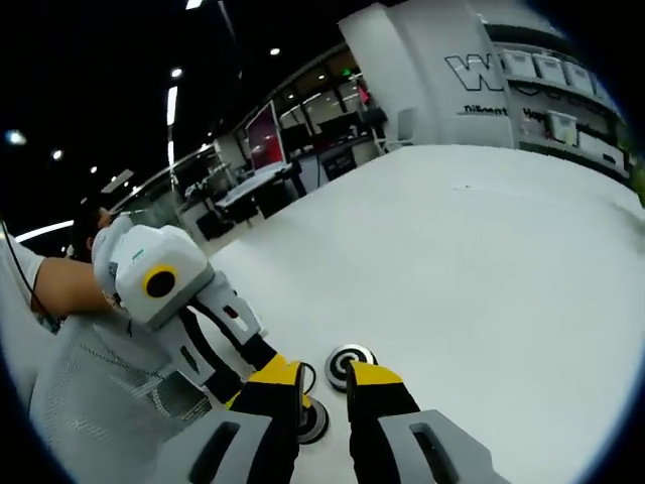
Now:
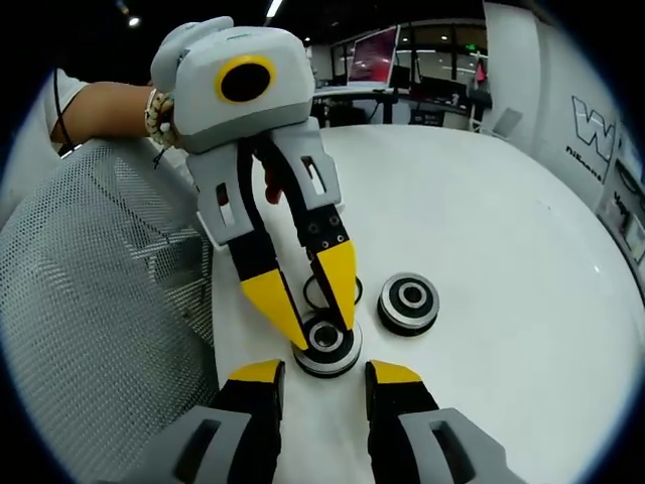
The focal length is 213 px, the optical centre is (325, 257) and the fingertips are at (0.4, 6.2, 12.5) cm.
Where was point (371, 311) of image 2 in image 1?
[326, 382]
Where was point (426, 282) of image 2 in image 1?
[356, 347]
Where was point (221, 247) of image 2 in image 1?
[202, 387]
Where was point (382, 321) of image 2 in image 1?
[335, 388]
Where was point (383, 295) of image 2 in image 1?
[325, 372]
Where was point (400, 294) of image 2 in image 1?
[338, 367]
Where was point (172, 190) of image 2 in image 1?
[147, 339]
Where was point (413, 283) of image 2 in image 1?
[345, 354]
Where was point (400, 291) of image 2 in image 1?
[337, 365]
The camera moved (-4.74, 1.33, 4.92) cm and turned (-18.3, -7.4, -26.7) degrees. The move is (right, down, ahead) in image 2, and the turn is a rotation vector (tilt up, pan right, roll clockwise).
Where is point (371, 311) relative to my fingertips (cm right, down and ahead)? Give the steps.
Same point in image 1: (326, 382)
Lens distortion: too large to triangulate
Depth by eye: about 14.7 cm
Right of the camera: about 3.3 cm
Down from the camera: about 3.9 cm
From the fingertips = (right, down, depth) - fingertips = (3.3, 3.9, 14.7) - (0.4, 6.2, 12.5) = (2.9, -2.3, 2.2) cm
Would closing now pinch that exact spot? no
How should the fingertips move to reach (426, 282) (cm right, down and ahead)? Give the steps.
Same point in image 1: (356, 347)
Lens distortion: too large to triangulate
Depth by eye: about 13.8 cm
Right of the camera: about 7.2 cm
Down from the camera: about 1.8 cm
From the fingertips = (right, down, depth) - fingertips = (7.2, 1.8, 13.8) - (0.4, 6.2, 12.5) = (6.8, -4.4, 1.3) cm
Would closing now pinch that exact spot? no
